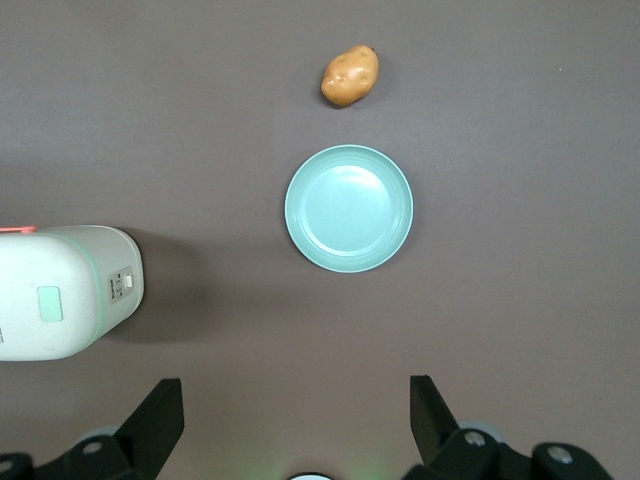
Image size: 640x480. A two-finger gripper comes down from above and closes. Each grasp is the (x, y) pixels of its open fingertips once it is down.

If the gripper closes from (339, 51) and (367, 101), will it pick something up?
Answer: Yes

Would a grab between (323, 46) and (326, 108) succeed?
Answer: No

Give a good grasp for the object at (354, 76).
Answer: [[336, 52], [363, 105]]

